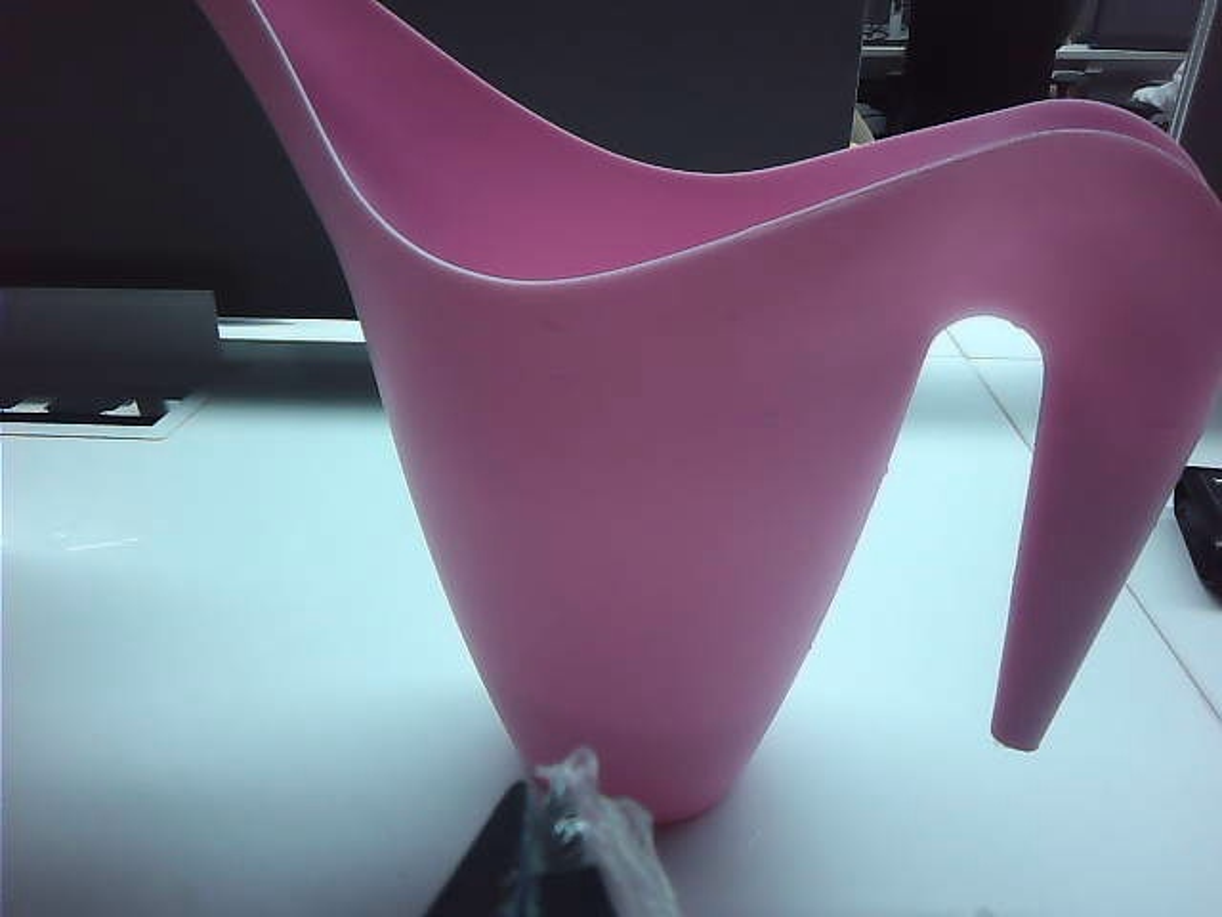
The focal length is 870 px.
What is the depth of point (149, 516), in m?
0.442
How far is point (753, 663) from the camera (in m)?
0.224
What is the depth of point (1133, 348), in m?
0.170
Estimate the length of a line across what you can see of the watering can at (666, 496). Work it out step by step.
Physical span ≈ 18.3 cm
Edges: (624, 794), (712, 175)
Apparent span = √((712 - 624)² + (794 - 175)²) = 625 px
